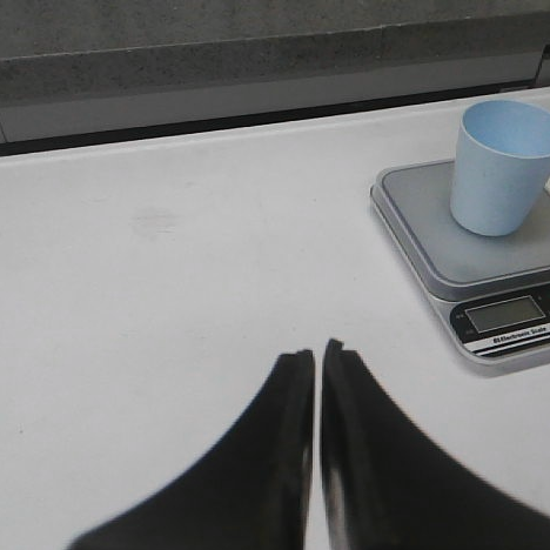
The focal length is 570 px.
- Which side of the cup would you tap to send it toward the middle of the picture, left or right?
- Right
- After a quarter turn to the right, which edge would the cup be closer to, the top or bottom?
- Bottom
